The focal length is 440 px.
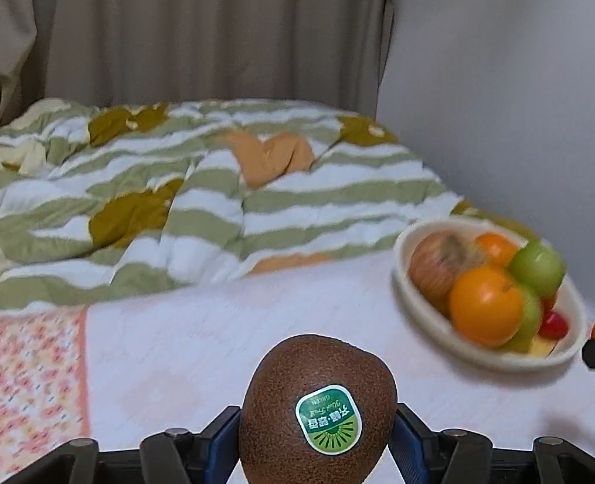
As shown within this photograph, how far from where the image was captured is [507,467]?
0.087 meters

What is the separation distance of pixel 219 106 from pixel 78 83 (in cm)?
46.4

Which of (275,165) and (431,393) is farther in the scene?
(275,165)

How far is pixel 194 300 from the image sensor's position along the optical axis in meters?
0.351

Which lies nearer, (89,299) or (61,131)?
(89,299)

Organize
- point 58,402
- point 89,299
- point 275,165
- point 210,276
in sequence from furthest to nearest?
1. point 275,165
2. point 210,276
3. point 89,299
4. point 58,402

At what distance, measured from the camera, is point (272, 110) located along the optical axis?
125.2cm

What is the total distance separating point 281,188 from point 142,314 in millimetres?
597

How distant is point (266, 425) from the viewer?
0.122 metres

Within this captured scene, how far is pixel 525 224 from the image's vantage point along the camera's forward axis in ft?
3.119

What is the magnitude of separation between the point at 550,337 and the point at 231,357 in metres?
0.285

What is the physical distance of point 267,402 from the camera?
0.412 ft

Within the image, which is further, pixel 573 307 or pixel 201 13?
pixel 201 13

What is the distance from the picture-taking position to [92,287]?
1.963ft

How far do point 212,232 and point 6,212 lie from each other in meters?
0.442

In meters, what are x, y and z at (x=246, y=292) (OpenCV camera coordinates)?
(-0.043, 0.042, 0.366)

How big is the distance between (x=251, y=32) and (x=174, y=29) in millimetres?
246

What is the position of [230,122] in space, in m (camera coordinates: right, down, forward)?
(-0.175, -0.315, 1.108)

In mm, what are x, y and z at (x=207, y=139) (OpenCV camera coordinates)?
(-210, -243, 995)

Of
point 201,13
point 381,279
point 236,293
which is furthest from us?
point 201,13

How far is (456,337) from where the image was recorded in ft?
1.014

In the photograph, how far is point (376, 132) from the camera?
1183mm

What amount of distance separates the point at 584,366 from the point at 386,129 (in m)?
1.048
